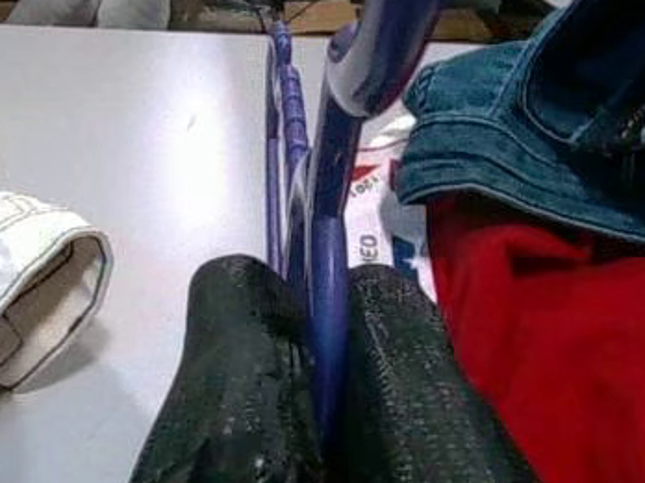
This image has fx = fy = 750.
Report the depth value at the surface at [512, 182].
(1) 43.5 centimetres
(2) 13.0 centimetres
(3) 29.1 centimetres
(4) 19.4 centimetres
3
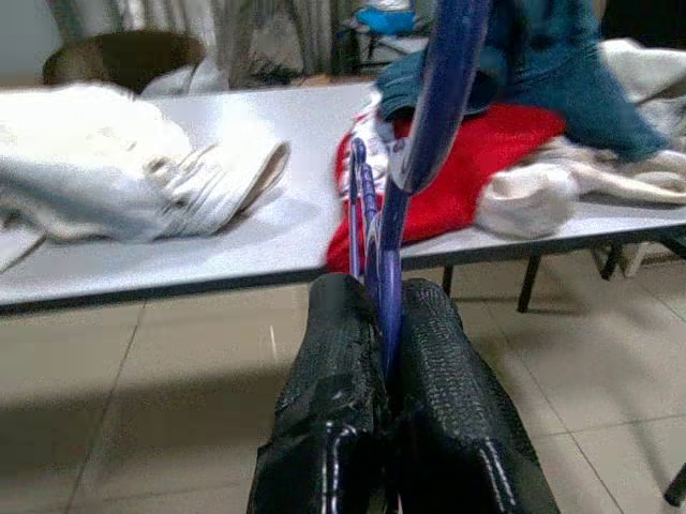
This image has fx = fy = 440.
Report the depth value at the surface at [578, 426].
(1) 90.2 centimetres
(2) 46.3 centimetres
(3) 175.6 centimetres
1
